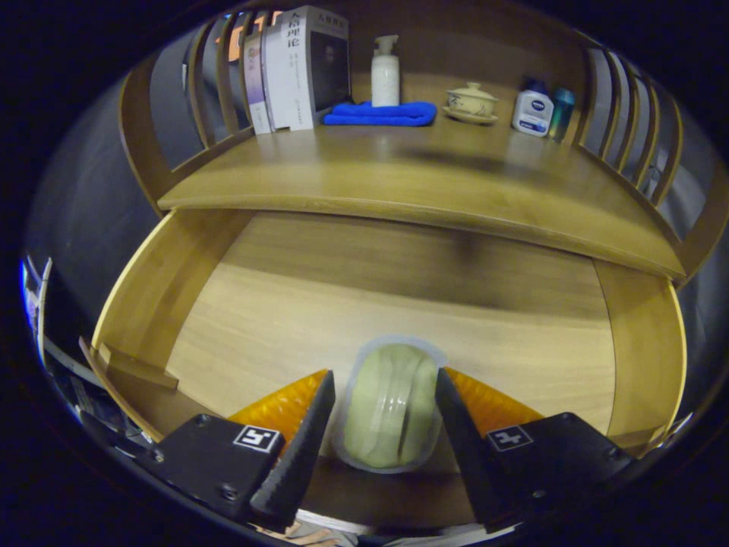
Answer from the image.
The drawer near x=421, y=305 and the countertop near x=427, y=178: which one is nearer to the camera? countertop
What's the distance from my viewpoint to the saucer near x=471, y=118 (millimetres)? 254
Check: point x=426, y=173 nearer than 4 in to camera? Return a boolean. False
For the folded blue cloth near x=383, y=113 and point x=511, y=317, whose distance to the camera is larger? folded blue cloth near x=383, y=113
